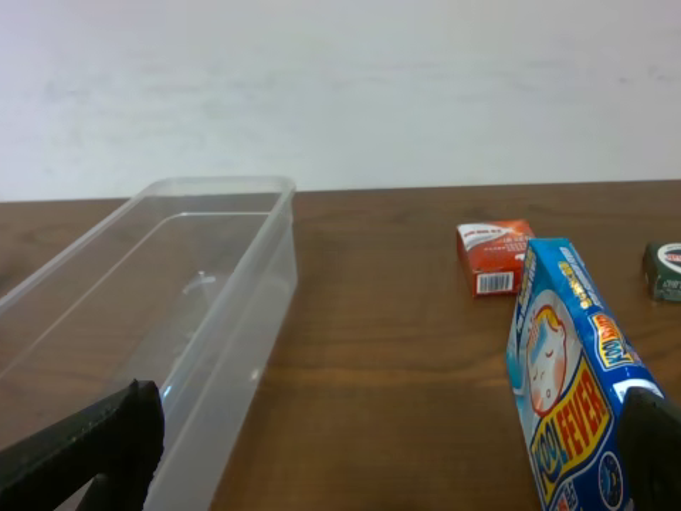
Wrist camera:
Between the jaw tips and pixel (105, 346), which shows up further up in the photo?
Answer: Pixel (105, 346)
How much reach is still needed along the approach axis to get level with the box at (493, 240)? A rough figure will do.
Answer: 32 cm
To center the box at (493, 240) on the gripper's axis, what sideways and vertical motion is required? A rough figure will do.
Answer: Right by 9 cm, down by 9 cm
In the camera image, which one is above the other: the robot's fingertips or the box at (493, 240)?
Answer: The box at (493, 240)
